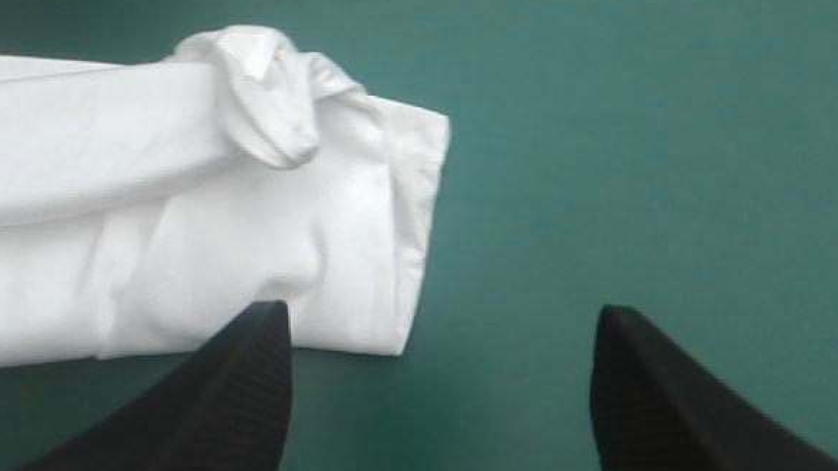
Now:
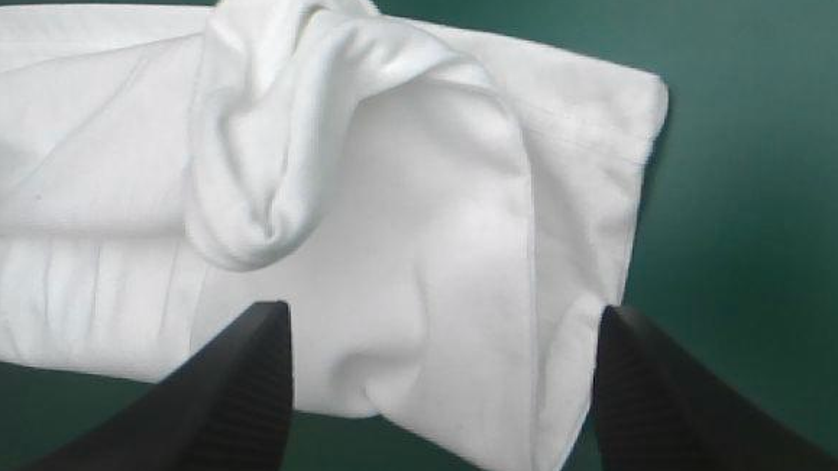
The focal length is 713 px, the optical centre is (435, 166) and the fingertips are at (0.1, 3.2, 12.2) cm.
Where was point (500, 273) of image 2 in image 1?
[371, 220]
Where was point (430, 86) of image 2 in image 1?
[338, 103]
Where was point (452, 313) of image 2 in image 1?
[339, 247]
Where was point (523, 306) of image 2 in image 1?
[387, 238]
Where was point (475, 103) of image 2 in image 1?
[361, 117]
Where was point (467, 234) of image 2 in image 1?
[349, 199]
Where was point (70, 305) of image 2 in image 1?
out of view
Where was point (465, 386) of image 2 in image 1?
[348, 294]
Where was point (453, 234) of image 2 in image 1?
[339, 200]
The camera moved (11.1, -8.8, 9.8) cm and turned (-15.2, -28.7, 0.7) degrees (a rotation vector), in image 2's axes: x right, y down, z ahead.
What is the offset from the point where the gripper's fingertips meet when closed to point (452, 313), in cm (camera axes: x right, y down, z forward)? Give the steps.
Match in image 1: (339, 247)
Lens distortion: small
Corrected for the turn = (339, 247) rotated by (15.2, 28.7, -0.7) degrees = (712, 50)
Shift in y = 50 - 313 = -263 px
Pixels from centre = 50 - 166 = -116 px
Depth = (focal length × move down - pixels from centre × move ahead) / shift = (713 × (-8.8) - (-116) × 9.8) / (-263) = (-6274.4 - (-1136.8)) / (-263) = -5137.6 / (-263) = 19.5 cm
Right of the camera = (x - centre x) × depth / focal length = (452 - 435) × 19.5 / 713 = 0.5 cm
Down from the camera = (y - centre y) × depth / focal length = (313 - 166) × 19.5 / 713 = 4.0 cm
From the fingertips = (right, down, depth) - fingertips = (0.5, 4.0, 19.5) - (0.1, 3.2, 12.2) = (0.4, 0.8, 7.3) cm
Between the fingers? no
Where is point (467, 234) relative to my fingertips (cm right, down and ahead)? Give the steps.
Match in image 1: (349, 199)
Lens distortion: small
Corrected for the turn = (349, 199) rotated by (15.2, 28.7, -0.7) degrees = (725, -3)
Shift in x = 725 - 467 = 258 px
Pixels from centre = 725 - 435 = 290 px
Depth = (focal length × move right - pixels from centre × move ahead) / shift = (713 × 11.1 - 290 × 9.8) / 258 = (7914.3 - 2842) / 258 = 5072.3 / 258 = 19.7 cm
Right of the camera = (x - centre x) × depth / focal length = (467 - 435) × 19.7 / 713 = 0.9 cm
Down from the camera = (y - centre y) × depth / focal length = (234 - 166) × 19.7 / 713 = 1.9 cm
From the fingertips = (right, down, depth) - fingertips = (0.9, 1.9, 19.7) - (0.1, 3.2, 12.2) = (0.8, -1.3, 7.5) cm
Between the fingers? no
